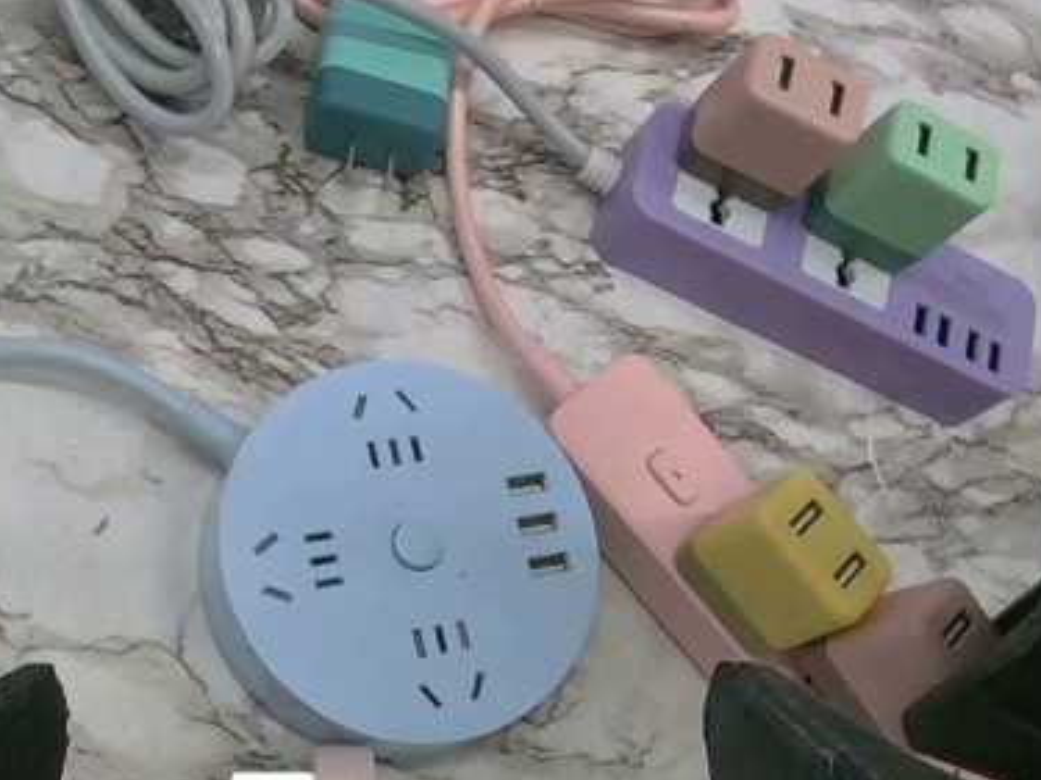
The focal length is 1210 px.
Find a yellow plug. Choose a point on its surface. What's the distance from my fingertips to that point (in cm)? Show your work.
Where the fingertips would meet: pixel (385, 689), depth ≈ 14.9 cm
Yellow plug: pixel (789, 567), depth ≈ 31.3 cm
Ahead = object depth - fingertip depth = 31.3 - 14.9 = 16.4 cm
Right of the fingertips ≈ 9.7 cm
Down from the fingertips ≈ -1.1 cm
Straight-line distance = √(ahead² + right² + down²) = √(16.4² + 9.7² + (-1.1)²) = 19.1 cm
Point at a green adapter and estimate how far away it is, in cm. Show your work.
Position in the image: (378, 79)
Opposite edges: (363, 164), (397, 18)
Size in the image = √((397 - 363)² + (164 - 18)²) = 150 px
Physical size ≈ 4.6 cm
Depth = focal length · physical size / size in the image = 1210 · 4.6 / 150 = 37.1 cm
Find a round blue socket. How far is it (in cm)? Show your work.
Position in the image: (395, 526)
Opposite edges: (204, 557), (598, 557)
Size in the image = 598 - 204 = 394 px
Physical size ≈ 11.0 cm
Depth = focal length · physical size / size in the image = 1210 · 11.0 / 394 = 33.8 cm
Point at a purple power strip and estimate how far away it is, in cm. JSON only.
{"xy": [936, 345], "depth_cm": 40.7}
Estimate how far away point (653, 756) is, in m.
0.364
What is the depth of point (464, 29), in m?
0.371
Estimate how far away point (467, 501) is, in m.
0.334
